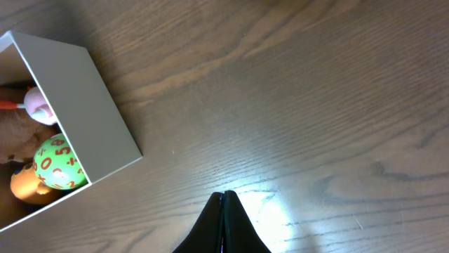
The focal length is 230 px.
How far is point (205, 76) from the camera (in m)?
0.303
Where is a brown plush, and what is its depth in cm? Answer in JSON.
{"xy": [24, 133], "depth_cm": 29.9}
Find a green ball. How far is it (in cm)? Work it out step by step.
Pixel: (58, 171)
Edge pixels: (43, 142), (68, 189)
Size in the image = √((68 − 43)² + (189 − 142)²) = 53 px
True size ≈ 6.3 cm
Distance = focal length × true size / size in the image = 230 × 6.3 / 53 = 27.3 cm
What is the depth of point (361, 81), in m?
0.265
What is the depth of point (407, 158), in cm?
26.6
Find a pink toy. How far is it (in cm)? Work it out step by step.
Pixel: (38, 109)
Edge pixels: (28, 92), (47, 124)
Size in the image = √((47 − 28)² + (124 − 92)²) = 37 px
True size ≈ 4.8 cm
Distance = focal length × true size / size in the image = 230 × 4.8 / 37 = 29.8 cm
